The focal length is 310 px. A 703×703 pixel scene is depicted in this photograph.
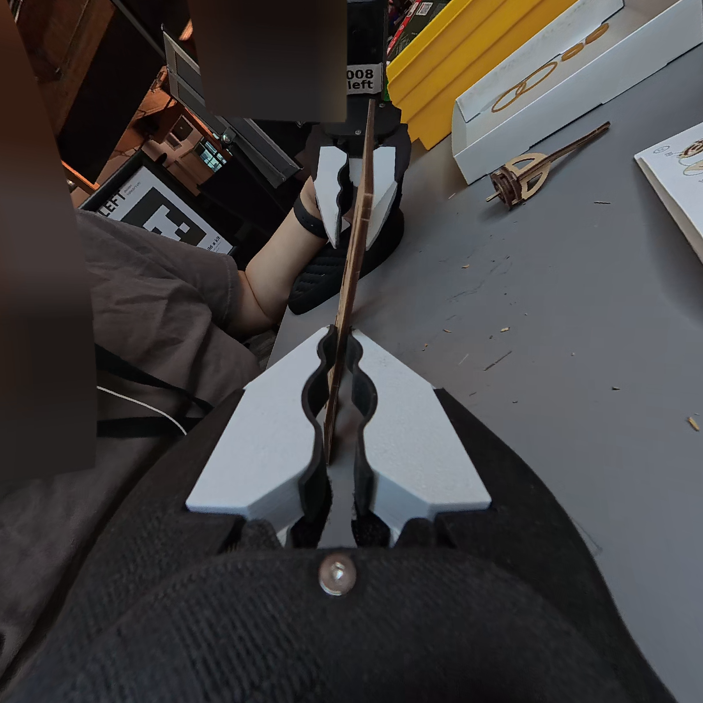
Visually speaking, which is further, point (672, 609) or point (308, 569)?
point (672, 609)

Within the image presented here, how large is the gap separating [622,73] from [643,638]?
35.1 cm

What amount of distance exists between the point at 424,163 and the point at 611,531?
47.7 centimetres

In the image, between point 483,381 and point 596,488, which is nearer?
point 596,488

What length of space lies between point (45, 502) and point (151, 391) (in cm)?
10.9

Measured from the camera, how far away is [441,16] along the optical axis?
0.506 metres

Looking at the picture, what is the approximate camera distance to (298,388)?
9.5 centimetres

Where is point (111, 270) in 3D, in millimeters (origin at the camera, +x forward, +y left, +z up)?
(329, 258, 86)

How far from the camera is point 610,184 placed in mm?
206

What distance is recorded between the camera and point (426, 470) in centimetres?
7.1

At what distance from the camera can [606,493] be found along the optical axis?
0.385 feet

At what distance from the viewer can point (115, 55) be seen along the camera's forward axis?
13.114 ft

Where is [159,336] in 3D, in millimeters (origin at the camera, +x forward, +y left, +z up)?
(322, 201, 15)

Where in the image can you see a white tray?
[576,87]

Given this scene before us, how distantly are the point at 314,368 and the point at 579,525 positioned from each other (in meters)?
0.113

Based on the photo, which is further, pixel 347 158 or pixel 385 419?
pixel 347 158

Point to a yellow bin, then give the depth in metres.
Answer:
(454, 75), 0.408 metres

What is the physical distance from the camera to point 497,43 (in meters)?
0.386

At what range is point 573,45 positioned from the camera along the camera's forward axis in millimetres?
362
